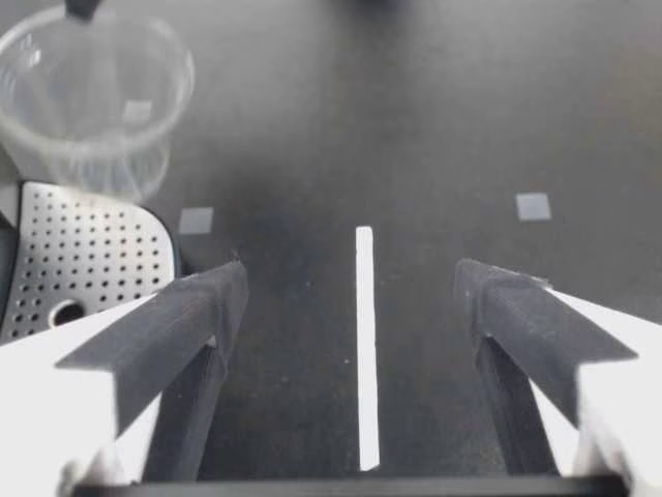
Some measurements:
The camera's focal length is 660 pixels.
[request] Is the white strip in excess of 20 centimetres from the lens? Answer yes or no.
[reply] yes
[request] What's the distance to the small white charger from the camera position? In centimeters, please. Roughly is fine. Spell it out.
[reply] can't see any small white charger
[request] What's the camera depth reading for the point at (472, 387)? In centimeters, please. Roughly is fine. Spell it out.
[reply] thirty-six centimetres
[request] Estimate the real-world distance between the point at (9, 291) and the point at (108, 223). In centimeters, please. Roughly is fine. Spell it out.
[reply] seven centimetres
